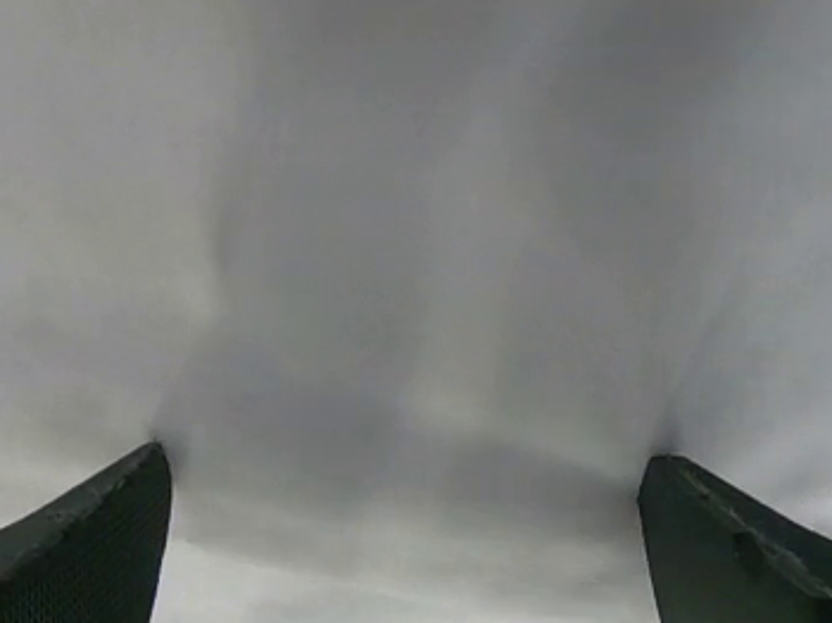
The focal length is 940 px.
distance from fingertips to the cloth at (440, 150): 52 millimetres
